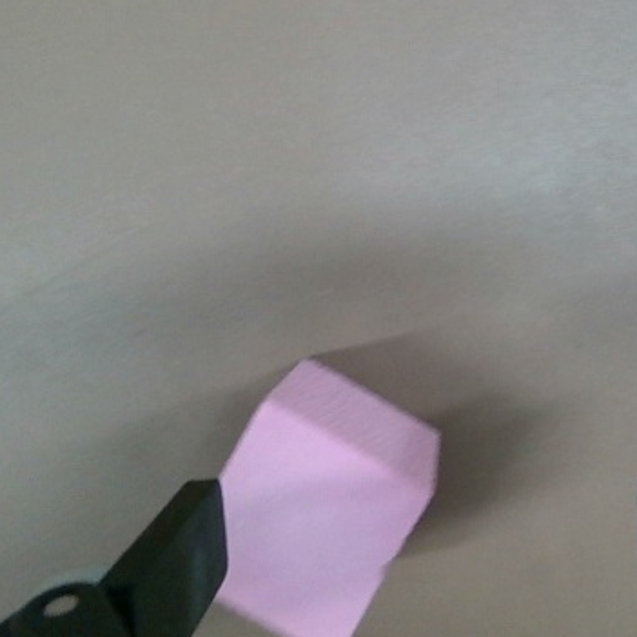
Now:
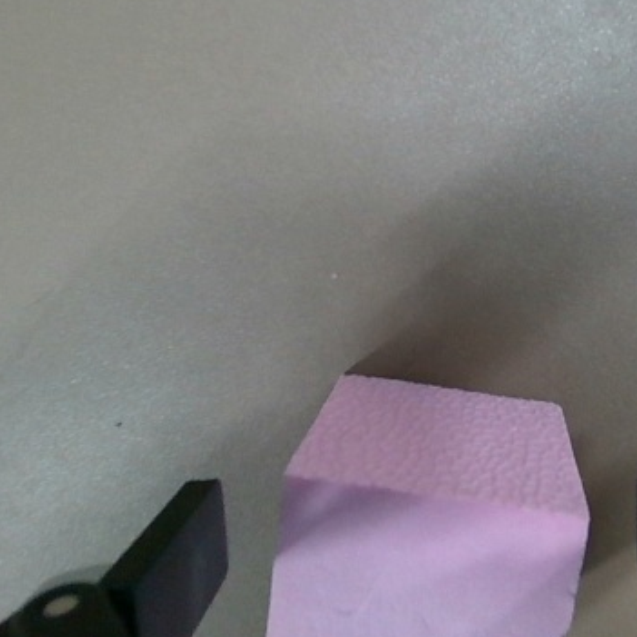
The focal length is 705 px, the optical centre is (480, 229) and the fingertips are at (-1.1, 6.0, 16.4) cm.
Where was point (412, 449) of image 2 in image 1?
[341, 417]
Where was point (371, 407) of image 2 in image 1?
[321, 383]
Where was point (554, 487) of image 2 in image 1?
[420, 470]
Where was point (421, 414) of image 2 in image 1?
[352, 401]
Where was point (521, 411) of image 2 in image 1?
[415, 425]
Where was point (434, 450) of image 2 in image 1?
[354, 424]
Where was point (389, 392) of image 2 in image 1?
[334, 380]
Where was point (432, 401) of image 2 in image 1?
[361, 396]
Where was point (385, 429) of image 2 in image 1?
[328, 399]
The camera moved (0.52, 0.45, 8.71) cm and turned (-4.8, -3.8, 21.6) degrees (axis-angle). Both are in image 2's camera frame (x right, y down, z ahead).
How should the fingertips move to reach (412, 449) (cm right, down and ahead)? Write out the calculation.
Match in image 1: (341, 417)
Lens distortion: small
With the camera's turn undone = (341, 417) rotated by (4.8, 3.8, -21.6) degrees = (456, 383)
Shift in y = 383 - 449 = -66 px
Pixels from centre = 383 - 229 = 154 px
Depth = (focal length · move down - pixels from centre · move ahead) / shift = (705 · 0.45 - 154 · 8.71) / (-66) = (317.25 - 1341.34) / (-66) = -1024.09 / (-66) = 15.5 cm
Right of the camera = (x - centre x) · depth / focal length = (412 - 480) · 15.5 / 705 = -1.5 cm
Down from the camera = (y - centre y) · depth / focal length = (449 - 229) · 15.5 / 705 = 4.8 cm
From the fingertips = (right, down, depth) - fingertips = (-1.5, 4.8, 15.5) - (-1.1, 6.0, 16.4) = (-0.4, -1.2, -0.9) cm
Would closing now pinch that exact spot? maybe
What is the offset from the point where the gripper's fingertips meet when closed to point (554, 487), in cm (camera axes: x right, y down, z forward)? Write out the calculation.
Match in image 1: (420, 470)
Lens distortion: small
With the camera's turn undone = (420, 470) rotated by (4.8, 3.8, -21.6) degrees = (546, 404)
Shift in y = 404 - 487 = -83 px
Pixels from centre = 404 - 229 = 175 px
Depth = (focal length · move down - pixels from centre · move ahead) / shift = (705 · 0.45 - 175 · 8.71) / (-83) = (317.25 - 1524.25) / (-83) = -1207 / (-83) = 14.5 cm
Right of the camera = (x - centre x) · depth / focal length = (554 - 480) · 14.5 / 705 = 1.5 cm
Down from the camera = (y - centre y) · depth / focal length = (487 - 229) · 14.5 / 705 = 5.3 cm
From the fingertips = (right, down, depth) - fingertips = (1.5, 5.3, 14.5) - (-1.1, 6.0, 16.4) = (2.6, -0.7, -1.9) cm
Would closing now pinch that exact spot? maybe
